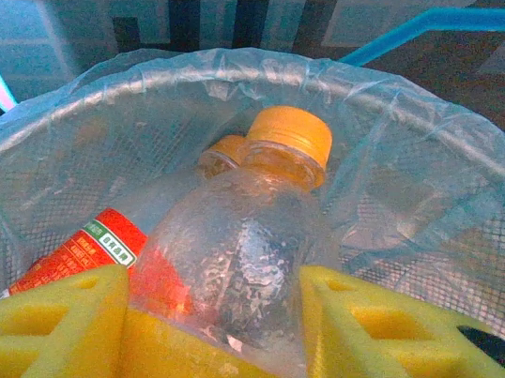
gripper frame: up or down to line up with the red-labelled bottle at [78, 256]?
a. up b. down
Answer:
b
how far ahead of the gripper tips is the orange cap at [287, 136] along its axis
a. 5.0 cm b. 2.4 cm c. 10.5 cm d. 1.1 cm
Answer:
a
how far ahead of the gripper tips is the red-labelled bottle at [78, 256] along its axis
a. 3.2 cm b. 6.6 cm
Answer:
a
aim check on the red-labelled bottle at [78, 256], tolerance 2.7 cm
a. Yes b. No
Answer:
b
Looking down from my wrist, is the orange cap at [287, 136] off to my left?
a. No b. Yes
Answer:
a
